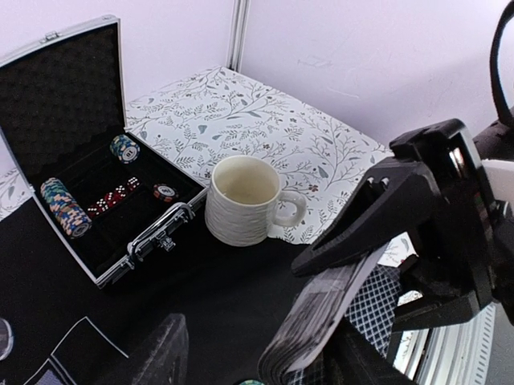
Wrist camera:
How far should the jaws open to grab the cream mug at [245, 192]? Round it. 12 cm wide.
Could you estimate how far the case at [63, 108] is from the camera? Round it. Estimated at 32 cm.
